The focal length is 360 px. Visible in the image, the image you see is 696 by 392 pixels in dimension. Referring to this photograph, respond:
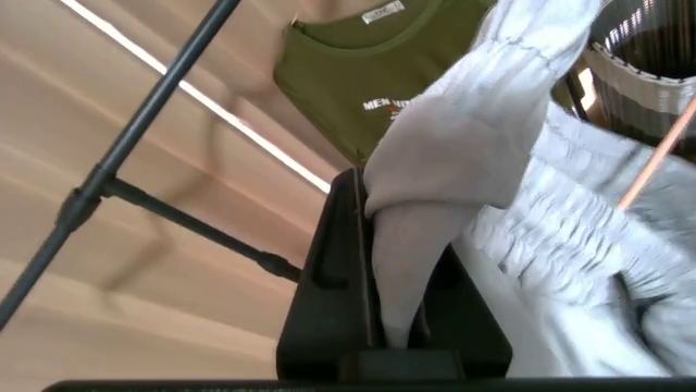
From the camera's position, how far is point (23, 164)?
51.2cm

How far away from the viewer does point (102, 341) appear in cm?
70.4

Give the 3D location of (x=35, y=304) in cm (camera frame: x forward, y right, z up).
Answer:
(60.8, -54.0, -19.2)

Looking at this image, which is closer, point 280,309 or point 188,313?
point 188,313

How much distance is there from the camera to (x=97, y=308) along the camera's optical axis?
66.1cm

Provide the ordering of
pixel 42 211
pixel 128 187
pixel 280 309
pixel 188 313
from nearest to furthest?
pixel 128 187, pixel 42 211, pixel 188 313, pixel 280 309

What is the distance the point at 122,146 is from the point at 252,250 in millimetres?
242

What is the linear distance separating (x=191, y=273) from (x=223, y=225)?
13.1 cm

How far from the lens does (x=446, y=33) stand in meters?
0.48

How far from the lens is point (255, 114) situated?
0.67 meters

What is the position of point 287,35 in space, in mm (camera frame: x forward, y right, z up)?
(575, -91, 262)

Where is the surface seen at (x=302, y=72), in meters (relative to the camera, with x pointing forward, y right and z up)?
(0.630, -0.072, 0.220)

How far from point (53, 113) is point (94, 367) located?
0.51 meters

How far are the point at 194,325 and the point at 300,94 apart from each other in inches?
21.66

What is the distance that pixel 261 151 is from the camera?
2.321ft

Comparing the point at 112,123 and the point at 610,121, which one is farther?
the point at 610,121

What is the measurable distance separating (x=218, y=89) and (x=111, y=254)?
0.36 m

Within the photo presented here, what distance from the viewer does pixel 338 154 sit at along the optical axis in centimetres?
81.7

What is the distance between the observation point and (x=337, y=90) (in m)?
0.65

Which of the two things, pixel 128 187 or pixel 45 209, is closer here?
pixel 128 187

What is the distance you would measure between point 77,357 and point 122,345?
7.5 cm

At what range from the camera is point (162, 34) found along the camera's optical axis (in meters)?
0.56

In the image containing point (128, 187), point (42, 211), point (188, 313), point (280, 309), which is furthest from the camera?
point (280, 309)
